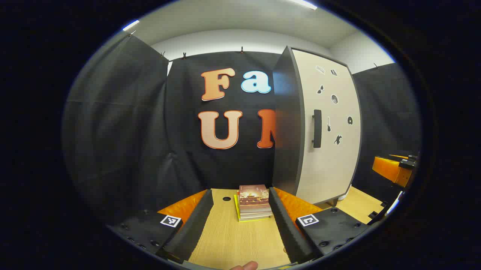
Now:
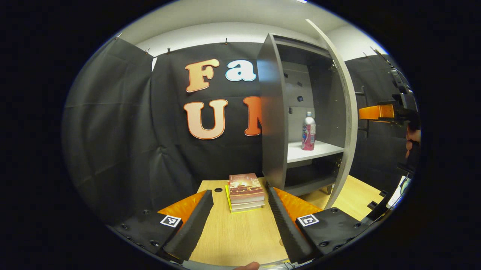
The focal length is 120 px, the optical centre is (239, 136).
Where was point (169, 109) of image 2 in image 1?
[182, 115]
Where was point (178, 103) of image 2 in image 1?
[193, 111]
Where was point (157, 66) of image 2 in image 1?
[172, 71]
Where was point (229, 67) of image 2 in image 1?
[244, 78]
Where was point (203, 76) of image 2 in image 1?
[219, 85]
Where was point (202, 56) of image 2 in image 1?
[218, 64]
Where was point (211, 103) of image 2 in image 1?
[226, 114]
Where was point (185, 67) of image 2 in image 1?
[200, 74]
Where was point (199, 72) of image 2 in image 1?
[215, 81]
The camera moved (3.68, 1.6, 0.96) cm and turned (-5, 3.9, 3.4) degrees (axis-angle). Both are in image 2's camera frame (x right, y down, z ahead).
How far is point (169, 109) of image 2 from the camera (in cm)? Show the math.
Same point in image 1: (182, 115)
Lens distortion: too large to triangulate
Estimated depth ≈ 82.8 cm
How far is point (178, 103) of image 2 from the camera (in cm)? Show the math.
Same point in image 1: (193, 111)
Lens distortion: too large to triangulate
Estimated depth ≈ 84.6 cm
